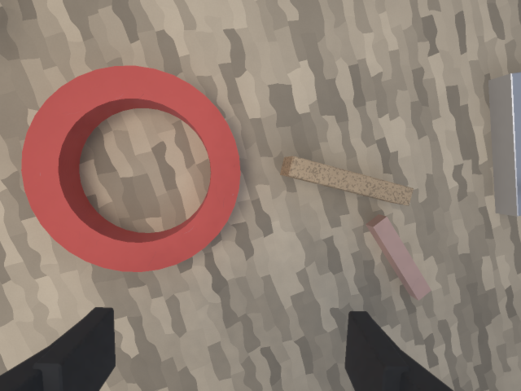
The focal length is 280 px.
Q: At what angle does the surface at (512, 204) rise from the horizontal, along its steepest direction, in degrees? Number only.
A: 89
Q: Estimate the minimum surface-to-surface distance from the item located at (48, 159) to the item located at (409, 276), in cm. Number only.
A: 9.8
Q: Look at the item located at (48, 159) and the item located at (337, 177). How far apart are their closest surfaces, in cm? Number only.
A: 2.9
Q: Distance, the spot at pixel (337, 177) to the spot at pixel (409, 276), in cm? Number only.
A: 9.6
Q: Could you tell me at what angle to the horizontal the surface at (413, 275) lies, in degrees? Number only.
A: 0
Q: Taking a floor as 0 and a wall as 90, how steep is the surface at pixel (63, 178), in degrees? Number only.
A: 89
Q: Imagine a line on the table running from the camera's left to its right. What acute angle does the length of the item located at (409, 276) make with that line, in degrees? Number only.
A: 55
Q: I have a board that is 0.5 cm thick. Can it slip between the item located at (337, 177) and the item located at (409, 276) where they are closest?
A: Yep.
